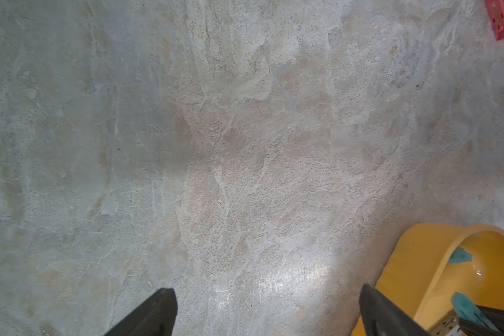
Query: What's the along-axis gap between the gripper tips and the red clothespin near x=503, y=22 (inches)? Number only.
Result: 9
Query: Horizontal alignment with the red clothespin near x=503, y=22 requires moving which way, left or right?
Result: right
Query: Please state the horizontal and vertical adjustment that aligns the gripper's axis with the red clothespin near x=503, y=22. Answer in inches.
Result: 11 right, then 5 up
